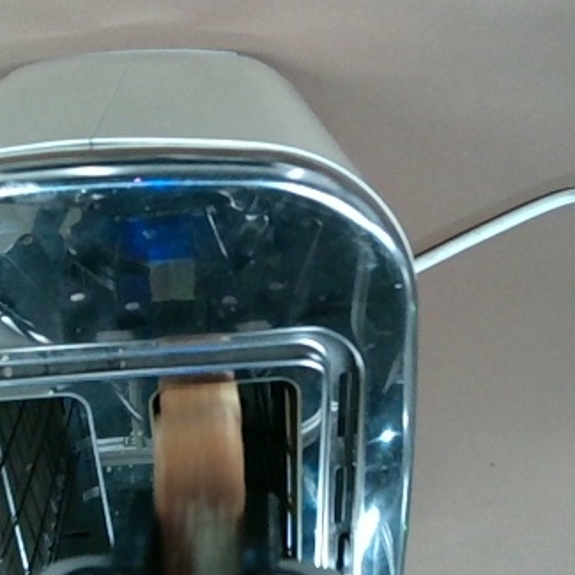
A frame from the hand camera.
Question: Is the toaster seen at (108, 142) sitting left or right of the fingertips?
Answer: left

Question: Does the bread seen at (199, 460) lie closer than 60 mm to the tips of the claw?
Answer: yes

